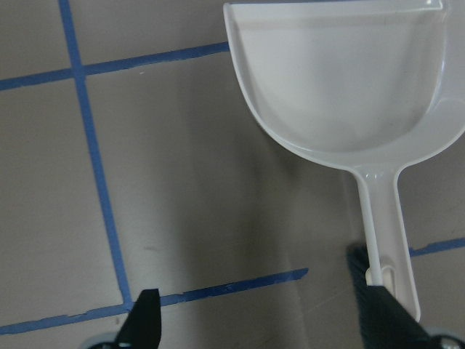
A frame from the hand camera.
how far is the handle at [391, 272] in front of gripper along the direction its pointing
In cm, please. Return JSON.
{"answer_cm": 10.8}
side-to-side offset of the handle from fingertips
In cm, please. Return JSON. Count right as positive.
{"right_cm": 11.2}
